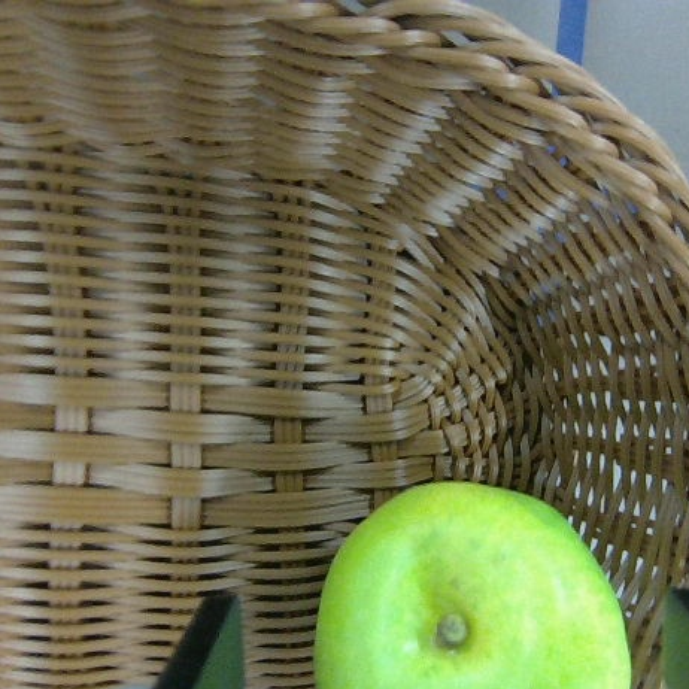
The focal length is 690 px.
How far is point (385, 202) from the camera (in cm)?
21.9
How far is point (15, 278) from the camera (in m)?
0.19
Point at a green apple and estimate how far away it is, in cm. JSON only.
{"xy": [472, 618], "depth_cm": 17.7}
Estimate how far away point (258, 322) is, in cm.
21.3
